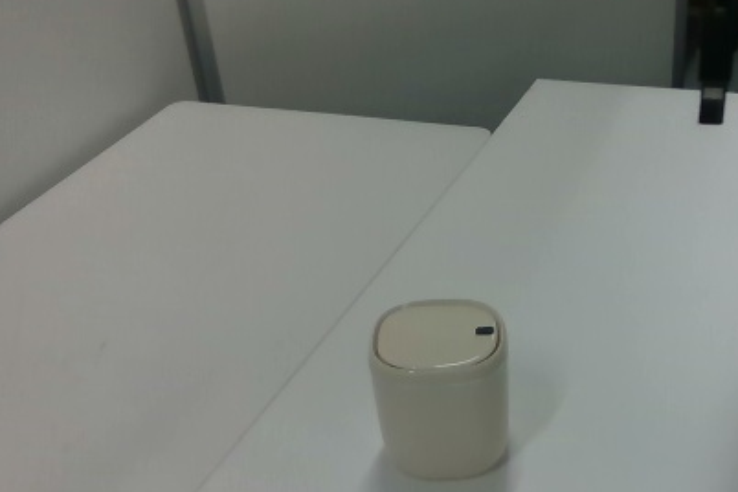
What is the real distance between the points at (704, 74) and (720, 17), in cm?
4.7
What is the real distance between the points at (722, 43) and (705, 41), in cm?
1.3
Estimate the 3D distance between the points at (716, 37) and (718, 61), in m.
0.118
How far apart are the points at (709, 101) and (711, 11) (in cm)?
8.0
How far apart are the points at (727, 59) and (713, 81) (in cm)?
2.2
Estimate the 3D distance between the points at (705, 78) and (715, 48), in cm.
2.5
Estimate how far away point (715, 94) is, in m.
0.958
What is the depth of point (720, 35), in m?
0.916
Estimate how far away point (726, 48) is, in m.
0.917
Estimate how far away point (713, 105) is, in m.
0.962
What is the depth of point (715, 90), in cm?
95.4
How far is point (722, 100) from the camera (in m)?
0.964
